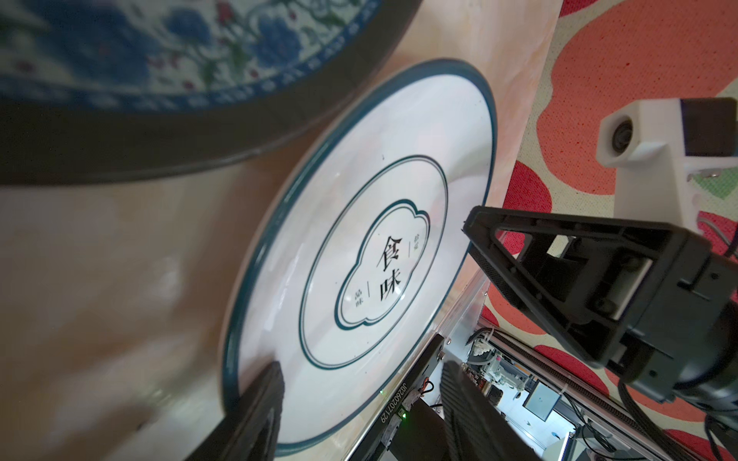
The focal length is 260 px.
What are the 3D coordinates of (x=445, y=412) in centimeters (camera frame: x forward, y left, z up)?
(9.1, -2.9, -6.2)

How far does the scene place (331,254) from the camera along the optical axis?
3.99 inches

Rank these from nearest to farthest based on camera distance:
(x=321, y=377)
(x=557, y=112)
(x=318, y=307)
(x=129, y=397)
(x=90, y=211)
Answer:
(x=90, y=211) < (x=129, y=397) < (x=318, y=307) < (x=321, y=377) < (x=557, y=112)

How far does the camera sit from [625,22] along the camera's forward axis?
0.769ft

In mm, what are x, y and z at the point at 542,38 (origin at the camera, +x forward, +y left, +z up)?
(203, -142, 139)

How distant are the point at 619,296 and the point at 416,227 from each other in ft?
0.314

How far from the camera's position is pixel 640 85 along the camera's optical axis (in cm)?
24.8

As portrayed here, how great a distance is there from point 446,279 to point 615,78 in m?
0.257

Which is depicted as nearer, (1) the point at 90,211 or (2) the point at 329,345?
(1) the point at 90,211

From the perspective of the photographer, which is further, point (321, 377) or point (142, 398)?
point (321, 377)

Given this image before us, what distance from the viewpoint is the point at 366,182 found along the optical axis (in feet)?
0.322

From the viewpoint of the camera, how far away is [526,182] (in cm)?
37.3

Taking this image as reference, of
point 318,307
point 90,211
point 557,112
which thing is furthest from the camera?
point 557,112

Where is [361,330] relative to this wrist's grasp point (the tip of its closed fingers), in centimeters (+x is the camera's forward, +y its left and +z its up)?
(5.8, 0.0, -0.7)

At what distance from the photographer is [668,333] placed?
0.357ft

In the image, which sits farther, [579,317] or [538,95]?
[538,95]

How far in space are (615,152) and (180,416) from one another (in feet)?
0.832

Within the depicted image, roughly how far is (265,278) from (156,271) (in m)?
0.027

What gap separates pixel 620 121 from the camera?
0.159 m

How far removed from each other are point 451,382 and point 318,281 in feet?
0.188

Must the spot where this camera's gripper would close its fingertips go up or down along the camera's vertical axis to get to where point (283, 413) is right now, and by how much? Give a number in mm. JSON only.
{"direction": "down", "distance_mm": 31}

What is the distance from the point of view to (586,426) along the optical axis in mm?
540

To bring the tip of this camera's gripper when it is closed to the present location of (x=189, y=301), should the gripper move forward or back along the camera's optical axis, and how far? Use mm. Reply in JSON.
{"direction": "back", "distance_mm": 21}

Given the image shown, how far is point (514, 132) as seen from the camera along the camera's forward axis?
246mm

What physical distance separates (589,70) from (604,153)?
16.8cm

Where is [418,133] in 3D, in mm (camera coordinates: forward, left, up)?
(109, -23, 36)

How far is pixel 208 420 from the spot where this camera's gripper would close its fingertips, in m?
0.059
